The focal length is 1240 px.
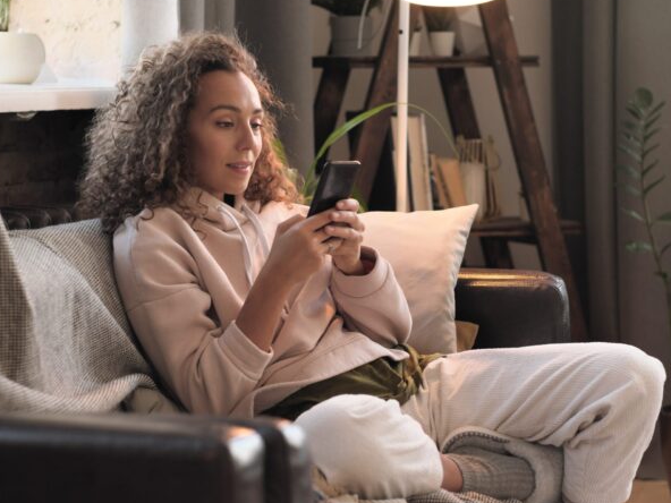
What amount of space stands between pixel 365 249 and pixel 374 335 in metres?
0.15

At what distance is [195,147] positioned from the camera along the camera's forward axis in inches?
83.3

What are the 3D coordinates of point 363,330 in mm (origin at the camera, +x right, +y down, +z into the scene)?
(48, 136, 2156)

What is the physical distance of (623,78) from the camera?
3575mm

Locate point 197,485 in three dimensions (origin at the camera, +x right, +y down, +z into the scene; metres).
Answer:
(-0.12, 0.20, 1.04)

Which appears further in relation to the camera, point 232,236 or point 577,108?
point 577,108

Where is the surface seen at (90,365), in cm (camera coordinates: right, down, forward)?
(-36, 17, 182)

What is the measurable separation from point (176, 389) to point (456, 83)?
6.14ft

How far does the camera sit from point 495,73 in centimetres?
336

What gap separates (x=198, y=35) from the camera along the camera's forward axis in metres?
2.21

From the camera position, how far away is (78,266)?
1885mm

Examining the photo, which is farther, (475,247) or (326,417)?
(475,247)

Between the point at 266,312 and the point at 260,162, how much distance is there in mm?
480

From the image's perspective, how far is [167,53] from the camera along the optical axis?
2.16 metres

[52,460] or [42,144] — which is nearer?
[52,460]

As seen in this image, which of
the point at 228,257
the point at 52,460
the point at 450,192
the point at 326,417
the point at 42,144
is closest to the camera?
the point at 52,460

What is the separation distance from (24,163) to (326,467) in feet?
3.64

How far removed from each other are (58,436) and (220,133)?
1.09 m

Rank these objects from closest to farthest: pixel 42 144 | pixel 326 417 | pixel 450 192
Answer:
pixel 326 417
pixel 42 144
pixel 450 192

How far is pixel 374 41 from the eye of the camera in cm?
379

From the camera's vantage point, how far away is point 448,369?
213 centimetres

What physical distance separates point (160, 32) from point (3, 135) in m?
0.38

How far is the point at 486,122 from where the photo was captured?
3903 mm
